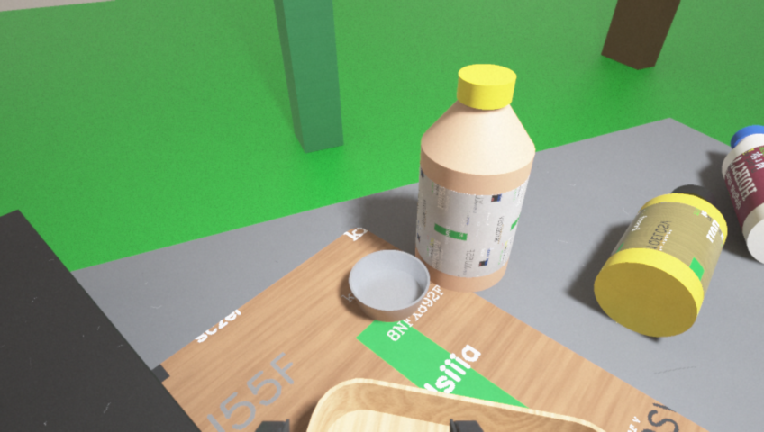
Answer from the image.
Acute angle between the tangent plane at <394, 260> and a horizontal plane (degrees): 76
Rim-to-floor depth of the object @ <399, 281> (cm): 1.4
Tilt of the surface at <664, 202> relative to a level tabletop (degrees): 34
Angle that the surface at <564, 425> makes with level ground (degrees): 90
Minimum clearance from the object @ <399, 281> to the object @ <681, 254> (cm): 10.2
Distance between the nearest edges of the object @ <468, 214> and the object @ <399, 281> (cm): 0.4
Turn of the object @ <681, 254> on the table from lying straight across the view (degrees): 49
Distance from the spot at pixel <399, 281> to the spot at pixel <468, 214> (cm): 7.5
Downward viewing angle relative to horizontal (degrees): 39
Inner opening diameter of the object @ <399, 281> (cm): 5.0
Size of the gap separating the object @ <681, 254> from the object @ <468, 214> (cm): 5.4
